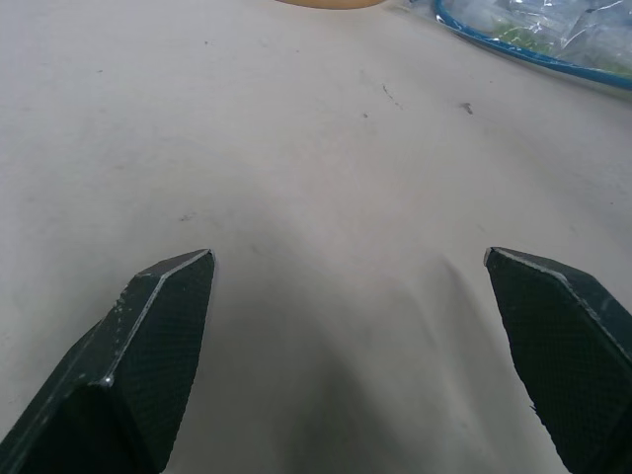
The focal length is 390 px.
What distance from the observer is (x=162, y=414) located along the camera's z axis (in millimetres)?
68

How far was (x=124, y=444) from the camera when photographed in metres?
0.061

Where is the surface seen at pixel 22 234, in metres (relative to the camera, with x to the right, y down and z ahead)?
(-0.084, -0.001, 0.111)

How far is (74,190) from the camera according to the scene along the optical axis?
12.3cm

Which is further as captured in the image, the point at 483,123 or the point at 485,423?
the point at 483,123

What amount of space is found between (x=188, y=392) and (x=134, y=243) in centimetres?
5.5

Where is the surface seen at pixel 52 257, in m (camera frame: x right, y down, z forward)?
(-0.073, 0.005, 0.108)

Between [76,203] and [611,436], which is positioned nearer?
[611,436]

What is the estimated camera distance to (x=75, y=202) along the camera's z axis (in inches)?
4.73

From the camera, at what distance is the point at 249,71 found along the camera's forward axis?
0.181m

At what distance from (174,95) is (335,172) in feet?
0.248

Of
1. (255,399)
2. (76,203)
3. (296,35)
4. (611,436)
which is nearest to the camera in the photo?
(611,436)

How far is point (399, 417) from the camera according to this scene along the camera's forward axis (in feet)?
0.306

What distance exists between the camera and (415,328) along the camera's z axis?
0.358 ft

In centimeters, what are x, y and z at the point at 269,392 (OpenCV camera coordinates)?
(-1.1, 3.7, 9.3)

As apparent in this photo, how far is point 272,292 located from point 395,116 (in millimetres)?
105

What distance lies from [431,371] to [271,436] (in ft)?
0.144

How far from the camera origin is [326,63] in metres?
0.195

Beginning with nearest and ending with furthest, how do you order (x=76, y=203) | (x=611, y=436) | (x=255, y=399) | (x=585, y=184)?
(x=611, y=436) < (x=255, y=399) < (x=76, y=203) < (x=585, y=184)

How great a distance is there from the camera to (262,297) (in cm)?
10.9

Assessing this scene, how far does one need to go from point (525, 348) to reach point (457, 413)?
26 millimetres
